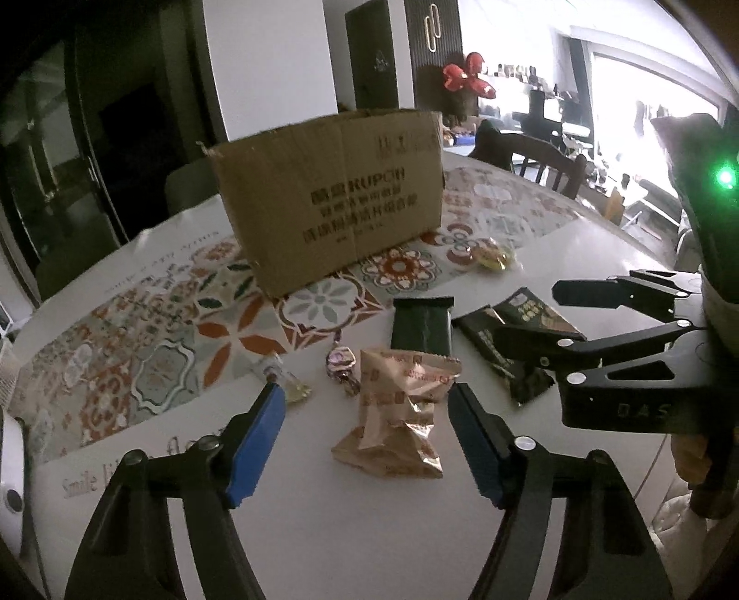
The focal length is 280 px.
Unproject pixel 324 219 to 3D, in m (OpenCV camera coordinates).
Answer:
(-0.038, -0.085, 0.248)

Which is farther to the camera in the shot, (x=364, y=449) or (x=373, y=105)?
(x=373, y=105)

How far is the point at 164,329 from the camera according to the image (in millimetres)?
268

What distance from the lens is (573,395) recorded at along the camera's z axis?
0.073 m

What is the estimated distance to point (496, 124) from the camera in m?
2.449

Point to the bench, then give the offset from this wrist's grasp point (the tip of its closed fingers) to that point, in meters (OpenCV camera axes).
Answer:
[370, 531], offset (0.002, 0.089, -0.004)

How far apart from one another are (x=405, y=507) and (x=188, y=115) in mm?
1672

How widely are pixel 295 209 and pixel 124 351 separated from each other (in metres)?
0.267

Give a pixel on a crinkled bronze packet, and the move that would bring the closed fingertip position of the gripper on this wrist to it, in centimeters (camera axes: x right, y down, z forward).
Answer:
[400,416], offset (1.8, 1.9, 1.2)

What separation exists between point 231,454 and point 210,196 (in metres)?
0.723

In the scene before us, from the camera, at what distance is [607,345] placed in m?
0.081

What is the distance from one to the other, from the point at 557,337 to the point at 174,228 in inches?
26.30

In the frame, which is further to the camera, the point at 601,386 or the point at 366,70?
the point at 366,70

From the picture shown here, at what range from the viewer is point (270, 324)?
25.4 cm

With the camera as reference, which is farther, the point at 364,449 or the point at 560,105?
the point at 560,105

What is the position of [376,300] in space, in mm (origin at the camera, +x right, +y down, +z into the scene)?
(9, -12, 262)

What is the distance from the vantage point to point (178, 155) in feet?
3.591

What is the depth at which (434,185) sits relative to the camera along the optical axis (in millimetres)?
291

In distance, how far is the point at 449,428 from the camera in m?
0.169
